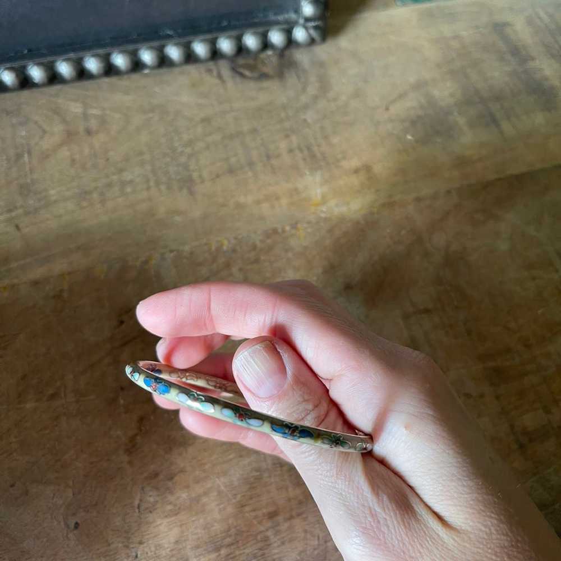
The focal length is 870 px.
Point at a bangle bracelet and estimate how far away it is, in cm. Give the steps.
Position in the image: (233, 405)
Edges: (125, 367), (369, 451)
Apparent span = sqrt((369 - 125)^2 + (451 - 367)^2) = 258 px
Real span: about 6.7 cm
Depth = focal length * real span / apparent span = 870 * 6.7 / 258 = 22.6 cm
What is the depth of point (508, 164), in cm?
32.5
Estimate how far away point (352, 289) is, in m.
0.302
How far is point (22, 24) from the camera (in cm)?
31.6
